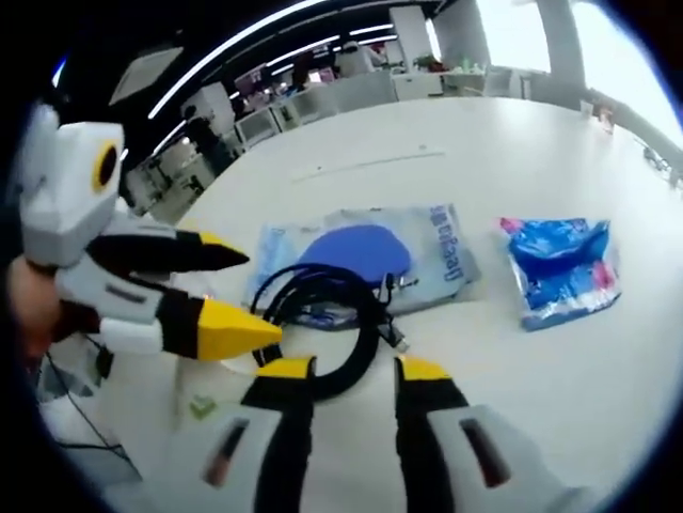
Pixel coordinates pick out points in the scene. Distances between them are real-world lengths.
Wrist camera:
How far off is the spot at (461, 169) from the spot at (234, 166)?

About 814 millimeters.

How far from the camera would you say the spot at (437, 306) is?

About 164 millimeters.

Which one is more distant from the lens: the spot at (234, 166) or the spot at (345, 156)?

The spot at (234, 166).

Tell me which of the spot at (337, 145) and the spot at (381, 244) sits nearer to the lens.

The spot at (381, 244).

The spot at (461, 169) or the spot at (193, 184): which one is farther away from the camera?

The spot at (193, 184).

